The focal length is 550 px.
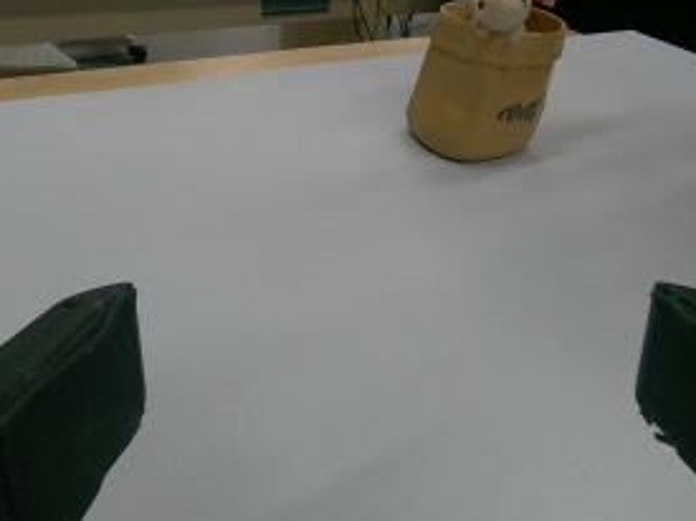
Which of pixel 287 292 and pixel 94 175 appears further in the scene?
pixel 94 175

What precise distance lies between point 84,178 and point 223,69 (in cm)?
23.2

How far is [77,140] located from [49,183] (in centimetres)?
4.8

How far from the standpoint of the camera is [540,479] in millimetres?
174

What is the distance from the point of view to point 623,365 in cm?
21.9

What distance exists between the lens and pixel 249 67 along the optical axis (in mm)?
484

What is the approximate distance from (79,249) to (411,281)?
0.15 m

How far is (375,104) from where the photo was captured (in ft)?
1.31

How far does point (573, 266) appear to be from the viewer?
0.880 feet

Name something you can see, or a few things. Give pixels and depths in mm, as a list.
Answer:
- tan pouch [482, 87]: 312 mm
- cream toy [497, 3]: 281 mm

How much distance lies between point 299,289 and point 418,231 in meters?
0.08

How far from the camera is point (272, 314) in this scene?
0.22 m

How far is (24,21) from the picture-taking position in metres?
1.20

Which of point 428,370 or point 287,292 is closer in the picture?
point 428,370

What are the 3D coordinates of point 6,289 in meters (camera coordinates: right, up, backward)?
(-0.135, -0.012, -0.211)

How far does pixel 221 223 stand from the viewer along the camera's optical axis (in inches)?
10.34

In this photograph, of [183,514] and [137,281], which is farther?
[137,281]

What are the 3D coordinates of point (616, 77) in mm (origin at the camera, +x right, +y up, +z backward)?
(245, 168, -511)
